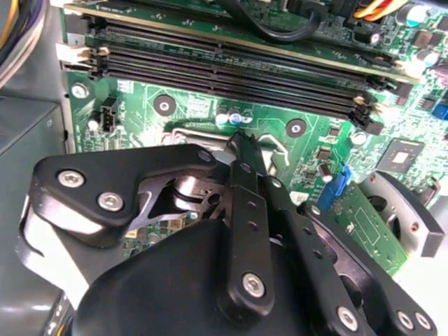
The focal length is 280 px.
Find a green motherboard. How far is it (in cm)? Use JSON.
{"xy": [157, 111], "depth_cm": 15.3}
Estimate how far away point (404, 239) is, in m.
0.127
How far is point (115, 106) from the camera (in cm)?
14.7
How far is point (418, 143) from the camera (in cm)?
16.9
